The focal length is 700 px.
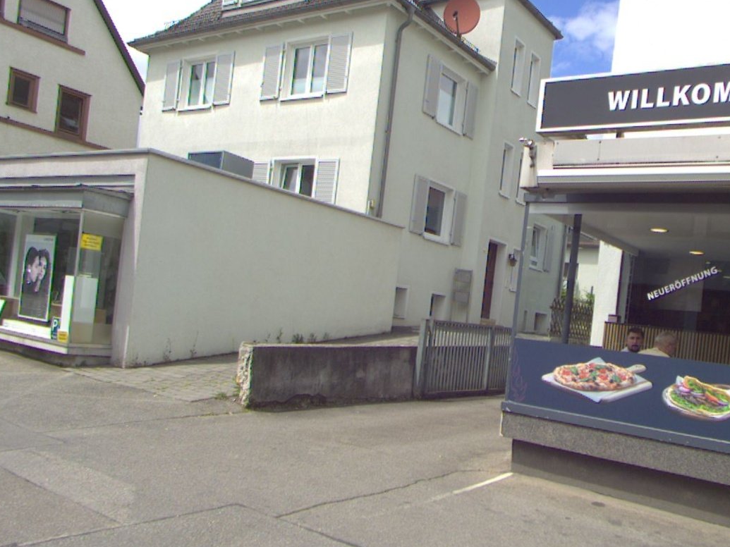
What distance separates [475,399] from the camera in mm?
12048

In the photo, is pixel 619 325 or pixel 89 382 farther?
pixel 89 382

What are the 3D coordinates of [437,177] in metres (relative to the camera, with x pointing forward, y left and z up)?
(17.77, -1.88, 2.33)

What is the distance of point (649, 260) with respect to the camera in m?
9.52

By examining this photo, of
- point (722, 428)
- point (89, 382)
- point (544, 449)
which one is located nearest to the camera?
point (722, 428)

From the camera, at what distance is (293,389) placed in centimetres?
923

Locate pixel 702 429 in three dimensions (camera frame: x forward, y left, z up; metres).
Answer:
(5.34, -2.76, -1.23)

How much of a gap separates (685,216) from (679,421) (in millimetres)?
1679

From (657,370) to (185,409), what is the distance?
526 centimetres

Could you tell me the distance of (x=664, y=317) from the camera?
9249 millimetres

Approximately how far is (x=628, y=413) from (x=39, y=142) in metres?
24.0

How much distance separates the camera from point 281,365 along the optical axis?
907cm

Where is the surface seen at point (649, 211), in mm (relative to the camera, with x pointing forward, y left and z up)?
(5843, -2479, 531)

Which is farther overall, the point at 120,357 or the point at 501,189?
the point at 501,189

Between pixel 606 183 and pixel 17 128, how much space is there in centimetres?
2335

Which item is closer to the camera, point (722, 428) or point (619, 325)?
point (722, 428)

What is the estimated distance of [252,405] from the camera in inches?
345

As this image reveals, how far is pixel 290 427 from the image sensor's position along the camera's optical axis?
26.4 feet

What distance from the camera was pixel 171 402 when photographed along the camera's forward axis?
8.51m

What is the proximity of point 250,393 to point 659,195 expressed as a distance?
210 inches

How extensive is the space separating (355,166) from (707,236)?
1004 centimetres

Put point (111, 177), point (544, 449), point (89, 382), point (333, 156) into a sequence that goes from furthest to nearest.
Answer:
point (333, 156), point (111, 177), point (89, 382), point (544, 449)

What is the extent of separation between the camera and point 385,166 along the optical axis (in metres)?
16.0
